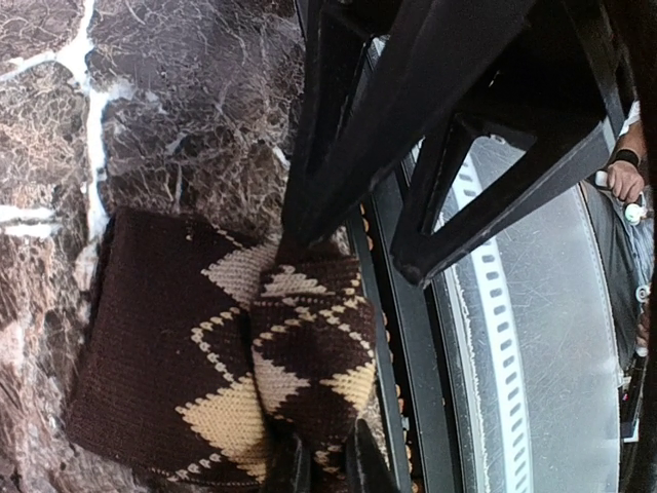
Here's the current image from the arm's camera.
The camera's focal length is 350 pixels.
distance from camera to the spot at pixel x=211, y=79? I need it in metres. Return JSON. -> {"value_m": 0.129}
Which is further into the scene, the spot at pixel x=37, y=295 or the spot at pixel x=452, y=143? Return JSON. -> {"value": "spot at pixel x=452, y=143"}
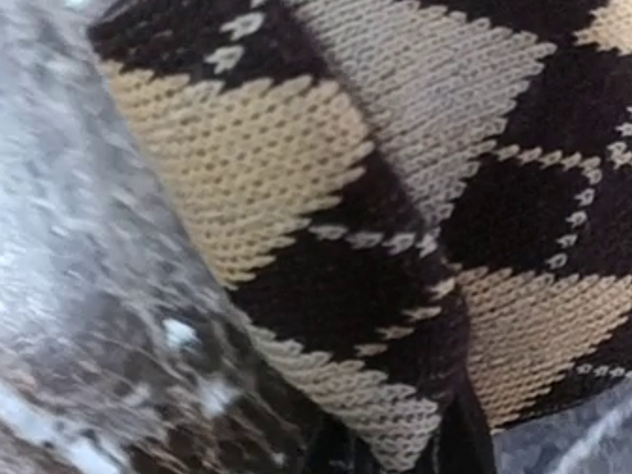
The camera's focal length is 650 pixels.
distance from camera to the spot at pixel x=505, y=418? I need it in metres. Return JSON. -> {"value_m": 0.093}
